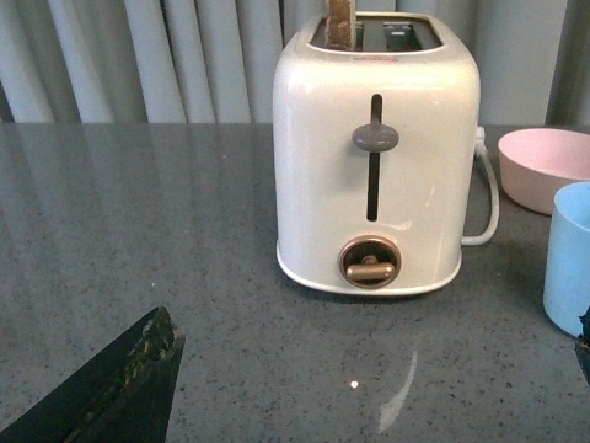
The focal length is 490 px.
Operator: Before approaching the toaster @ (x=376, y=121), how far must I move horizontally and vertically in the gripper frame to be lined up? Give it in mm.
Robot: 19 mm right; 22 mm down
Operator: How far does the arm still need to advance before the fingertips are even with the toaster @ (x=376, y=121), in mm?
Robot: approx. 176 mm
